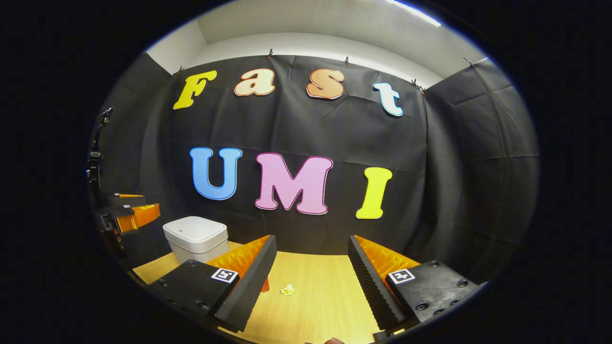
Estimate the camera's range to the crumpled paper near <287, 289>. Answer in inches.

17.4 in

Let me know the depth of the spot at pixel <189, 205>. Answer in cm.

67.5 cm

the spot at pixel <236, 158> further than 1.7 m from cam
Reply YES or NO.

NO

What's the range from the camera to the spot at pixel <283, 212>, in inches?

28.3 in

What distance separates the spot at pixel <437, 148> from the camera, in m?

0.651 m

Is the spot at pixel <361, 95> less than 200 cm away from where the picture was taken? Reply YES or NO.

YES

